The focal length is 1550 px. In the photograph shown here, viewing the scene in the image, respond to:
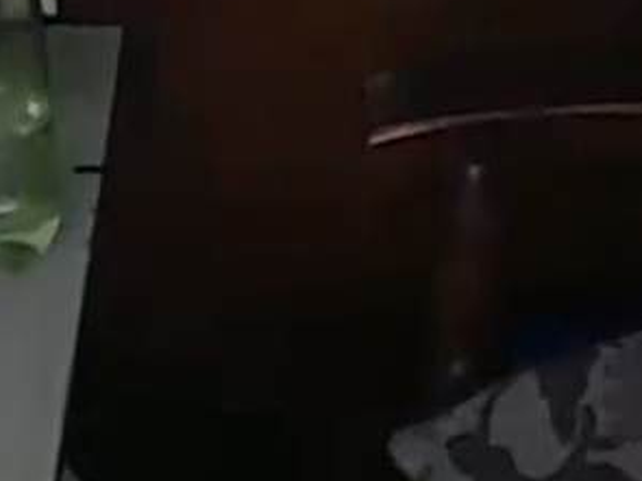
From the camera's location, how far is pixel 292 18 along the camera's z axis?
1.101 m

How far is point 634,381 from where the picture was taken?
2.771 ft

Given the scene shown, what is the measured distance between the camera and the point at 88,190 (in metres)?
0.740

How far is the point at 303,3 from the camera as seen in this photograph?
109.3cm

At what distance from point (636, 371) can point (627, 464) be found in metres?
0.075

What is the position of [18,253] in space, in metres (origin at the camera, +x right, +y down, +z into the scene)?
(-0.138, 0.006, 0.710)

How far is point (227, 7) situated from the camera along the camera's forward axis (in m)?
1.080

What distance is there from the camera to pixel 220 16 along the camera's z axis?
108.8 cm

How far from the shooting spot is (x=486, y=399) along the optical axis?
841mm

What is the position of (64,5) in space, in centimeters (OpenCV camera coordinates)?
(-17.5, -16.0, 104.9)

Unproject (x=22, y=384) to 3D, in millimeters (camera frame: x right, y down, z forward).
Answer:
(-125, 60, 653)

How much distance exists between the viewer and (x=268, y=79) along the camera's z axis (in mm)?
1142

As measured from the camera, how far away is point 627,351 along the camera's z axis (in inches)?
34.29
